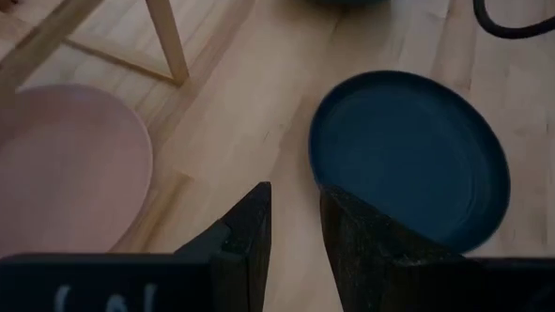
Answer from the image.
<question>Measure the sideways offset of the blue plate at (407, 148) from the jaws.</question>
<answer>Maybe 5.2 in right.</answer>
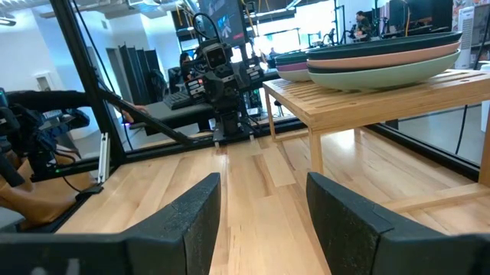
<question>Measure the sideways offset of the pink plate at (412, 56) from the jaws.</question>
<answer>Maybe 7.2 in right.</answer>
